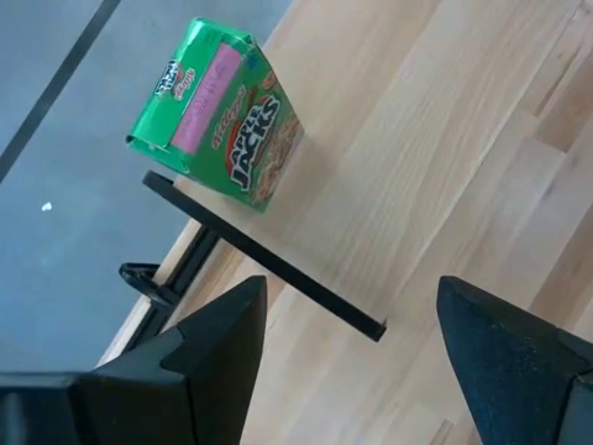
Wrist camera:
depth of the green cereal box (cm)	20.3
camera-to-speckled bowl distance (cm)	No speckled bowl in this image.
